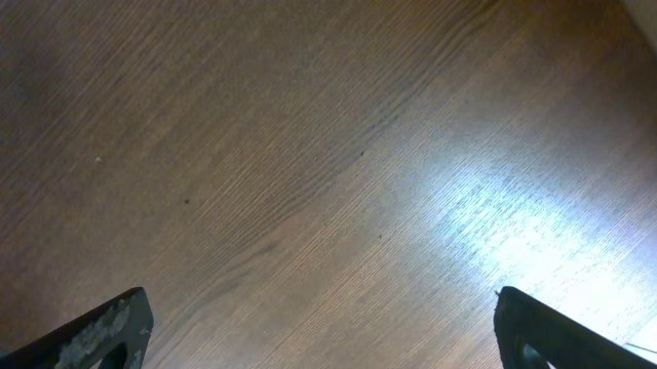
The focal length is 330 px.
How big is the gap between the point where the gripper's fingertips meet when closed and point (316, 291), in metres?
0.231

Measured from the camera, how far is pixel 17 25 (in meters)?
0.247

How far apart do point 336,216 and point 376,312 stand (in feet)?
0.351

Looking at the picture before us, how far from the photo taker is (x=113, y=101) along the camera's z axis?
0.866 ft

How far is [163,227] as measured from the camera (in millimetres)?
287

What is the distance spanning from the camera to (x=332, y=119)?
28.6 centimetres

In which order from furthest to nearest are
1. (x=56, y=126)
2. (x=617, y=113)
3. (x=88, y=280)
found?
1. (x=617, y=113)
2. (x=88, y=280)
3. (x=56, y=126)

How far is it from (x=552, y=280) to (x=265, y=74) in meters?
0.351

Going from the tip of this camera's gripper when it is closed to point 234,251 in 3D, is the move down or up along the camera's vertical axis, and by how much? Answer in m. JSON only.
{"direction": "down", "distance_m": 0.027}

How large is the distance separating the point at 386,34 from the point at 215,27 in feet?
0.456

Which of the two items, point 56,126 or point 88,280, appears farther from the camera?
point 88,280

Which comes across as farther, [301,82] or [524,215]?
[524,215]

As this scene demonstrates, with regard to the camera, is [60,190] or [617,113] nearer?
[60,190]

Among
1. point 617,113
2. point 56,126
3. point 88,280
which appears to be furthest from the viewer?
point 617,113

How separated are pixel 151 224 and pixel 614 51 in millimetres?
444

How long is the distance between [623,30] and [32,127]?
51.2 centimetres

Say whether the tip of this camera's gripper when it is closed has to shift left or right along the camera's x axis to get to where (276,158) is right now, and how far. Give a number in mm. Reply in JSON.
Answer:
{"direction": "left", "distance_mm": 42}

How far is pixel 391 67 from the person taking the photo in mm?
283

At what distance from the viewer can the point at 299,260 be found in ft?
1.008

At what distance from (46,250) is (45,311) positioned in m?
0.057

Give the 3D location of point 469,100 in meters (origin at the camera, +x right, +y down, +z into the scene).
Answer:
(0.129, -0.074, 0.296)

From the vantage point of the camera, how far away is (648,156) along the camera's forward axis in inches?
12.90

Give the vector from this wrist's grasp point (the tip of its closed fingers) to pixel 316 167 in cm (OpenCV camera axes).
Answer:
(-0.8, -4.9, 19.8)

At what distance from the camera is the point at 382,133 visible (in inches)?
11.54

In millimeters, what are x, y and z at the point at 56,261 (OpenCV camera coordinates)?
(-230, 68, 283)

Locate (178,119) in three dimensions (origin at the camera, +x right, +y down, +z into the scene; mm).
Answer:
(-121, -52, 272)

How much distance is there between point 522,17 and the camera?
28.7 cm
